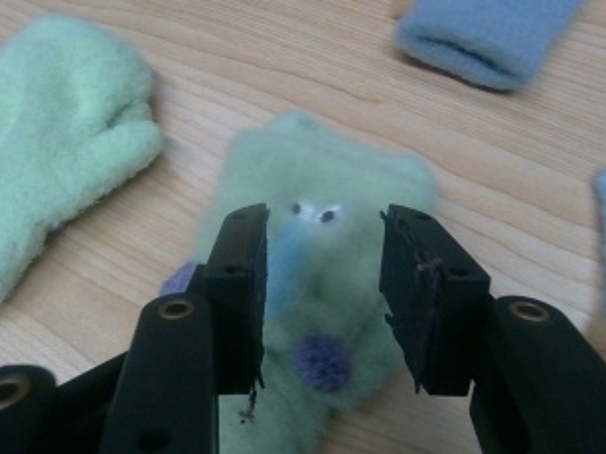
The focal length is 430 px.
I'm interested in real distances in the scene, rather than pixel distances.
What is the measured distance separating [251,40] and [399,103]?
0.07m

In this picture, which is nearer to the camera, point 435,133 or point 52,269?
point 52,269

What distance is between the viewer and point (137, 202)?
0.522ft

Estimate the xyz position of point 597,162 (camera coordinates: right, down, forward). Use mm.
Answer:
(110, -24, 165)

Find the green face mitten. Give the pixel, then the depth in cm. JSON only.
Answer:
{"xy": [330, 184], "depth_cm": 11.6}

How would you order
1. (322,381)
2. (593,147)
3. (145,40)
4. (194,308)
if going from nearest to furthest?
(194,308) → (322,381) → (593,147) → (145,40)

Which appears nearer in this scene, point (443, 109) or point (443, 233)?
point (443, 233)

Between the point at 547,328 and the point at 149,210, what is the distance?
0.13 metres

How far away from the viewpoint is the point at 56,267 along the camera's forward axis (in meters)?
0.15

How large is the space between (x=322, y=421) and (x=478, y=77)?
14.5 cm

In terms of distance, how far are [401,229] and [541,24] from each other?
14.2 cm

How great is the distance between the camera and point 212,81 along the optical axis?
0.605 ft

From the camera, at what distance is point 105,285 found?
0.476 ft

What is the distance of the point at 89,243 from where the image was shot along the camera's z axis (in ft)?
0.50

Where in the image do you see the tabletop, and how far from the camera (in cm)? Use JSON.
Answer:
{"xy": [261, 46], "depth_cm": 19.4}

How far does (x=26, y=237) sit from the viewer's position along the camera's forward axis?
13.6 cm

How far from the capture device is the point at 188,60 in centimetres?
19.1

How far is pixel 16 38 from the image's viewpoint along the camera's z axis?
0.550ft

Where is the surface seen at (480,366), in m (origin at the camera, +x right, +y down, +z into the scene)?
(0.029, 0.023, 0.072)
